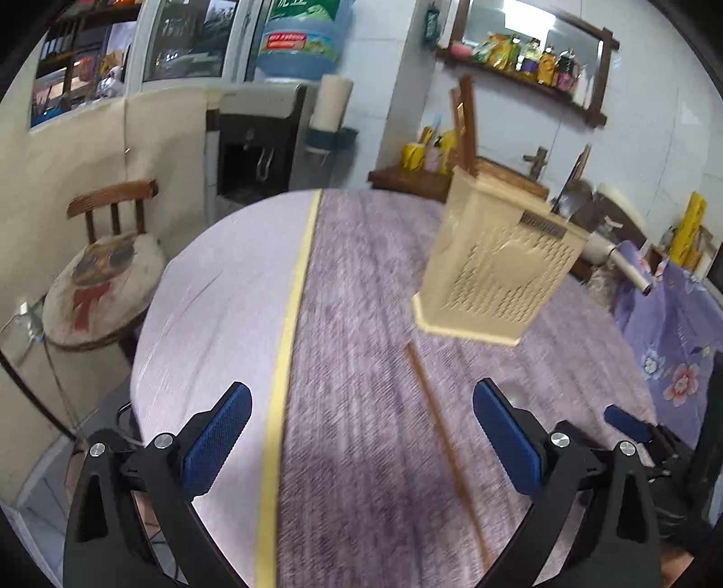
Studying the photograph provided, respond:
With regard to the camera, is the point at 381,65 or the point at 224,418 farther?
the point at 381,65

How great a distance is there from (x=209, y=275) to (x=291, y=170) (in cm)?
57.7

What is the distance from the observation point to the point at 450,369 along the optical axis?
0.804 feet

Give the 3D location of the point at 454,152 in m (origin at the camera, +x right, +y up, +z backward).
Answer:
(0.303, 0.496, -0.780)

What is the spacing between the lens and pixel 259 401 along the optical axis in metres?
0.183

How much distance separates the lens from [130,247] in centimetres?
44.6

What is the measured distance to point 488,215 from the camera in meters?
0.194

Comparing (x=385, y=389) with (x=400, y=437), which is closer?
(x=400, y=437)

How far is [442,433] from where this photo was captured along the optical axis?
0.626 feet

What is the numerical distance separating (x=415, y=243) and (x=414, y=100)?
0.828 metres

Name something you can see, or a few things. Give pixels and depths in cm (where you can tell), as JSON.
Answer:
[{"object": "round table", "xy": [217, 290], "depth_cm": 26.0}, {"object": "brown chopstick", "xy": [448, 448], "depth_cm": 18.2}, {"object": "wooden chair", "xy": [109, 253]}, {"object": "cream perforated utensil holder", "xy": [493, 267], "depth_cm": 22.5}]

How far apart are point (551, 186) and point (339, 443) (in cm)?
128.2

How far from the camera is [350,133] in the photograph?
2.401ft

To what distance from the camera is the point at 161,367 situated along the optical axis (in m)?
0.178

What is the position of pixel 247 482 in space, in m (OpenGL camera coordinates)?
(-0.071, -0.111, -0.136)

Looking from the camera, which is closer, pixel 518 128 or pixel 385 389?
pixel 385 389

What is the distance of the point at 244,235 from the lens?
35.2 centimetres

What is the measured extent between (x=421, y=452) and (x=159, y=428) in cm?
19.0
